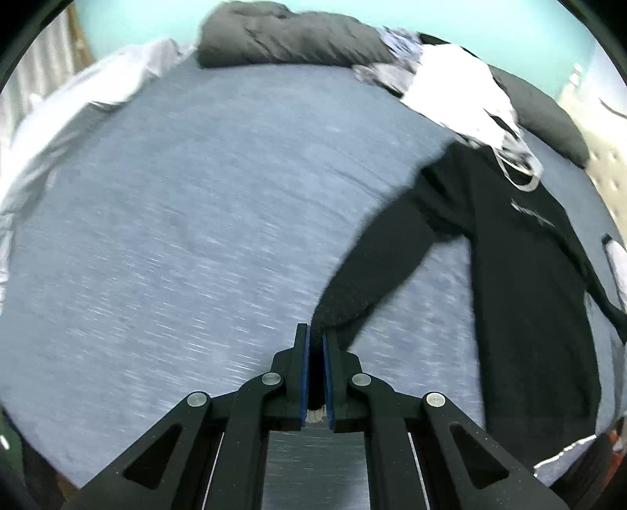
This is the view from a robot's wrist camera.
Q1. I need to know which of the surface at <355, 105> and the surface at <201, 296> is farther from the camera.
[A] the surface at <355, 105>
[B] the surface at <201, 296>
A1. [A] the surface at <355, 105>

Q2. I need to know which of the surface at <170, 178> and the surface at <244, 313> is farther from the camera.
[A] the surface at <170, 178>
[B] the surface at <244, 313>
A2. [A] the surface at <170, 178>

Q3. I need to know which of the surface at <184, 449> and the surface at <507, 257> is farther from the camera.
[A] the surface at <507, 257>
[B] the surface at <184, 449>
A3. [A] the surface at <507, 257>

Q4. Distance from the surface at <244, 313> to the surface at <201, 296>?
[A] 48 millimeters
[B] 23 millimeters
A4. [A] 48 millimeters

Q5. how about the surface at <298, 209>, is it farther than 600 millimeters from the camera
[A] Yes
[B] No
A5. [B] No

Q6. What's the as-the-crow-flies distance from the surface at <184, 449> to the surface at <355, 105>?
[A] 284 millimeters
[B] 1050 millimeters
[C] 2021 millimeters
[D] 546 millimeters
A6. [D] 546 millimeters

